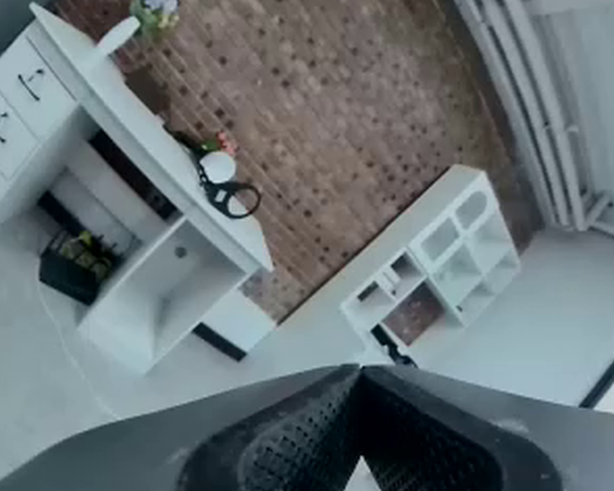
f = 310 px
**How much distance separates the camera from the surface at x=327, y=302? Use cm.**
~178 cm

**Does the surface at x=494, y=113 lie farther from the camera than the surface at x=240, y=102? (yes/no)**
yes

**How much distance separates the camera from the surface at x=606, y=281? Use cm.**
~176 cm

